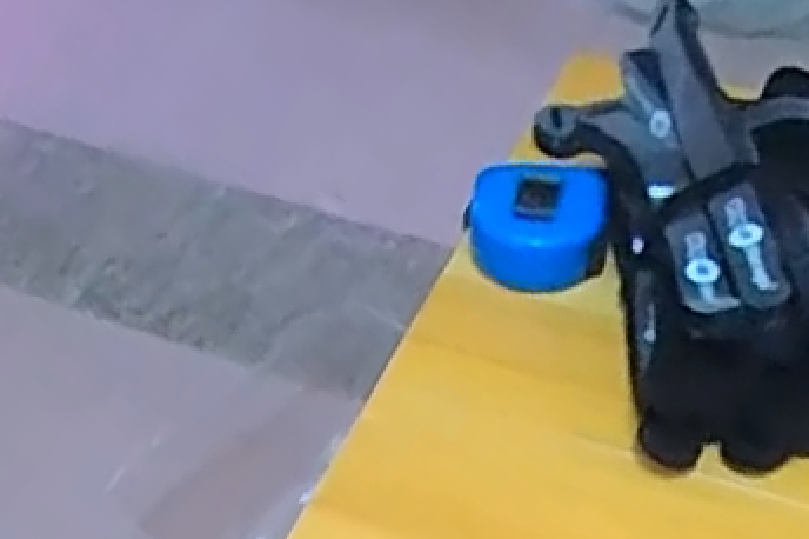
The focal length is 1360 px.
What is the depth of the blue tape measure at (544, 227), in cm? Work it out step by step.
Opposite edges: (464, 227), (607, 227)
Real size ≈ 7.2 cm
Size in pixels = 607 - 464 = 143 px
Depth = focal length * real size / size in pixels = 1360 * 7.2 / 143 = 68.5 cm
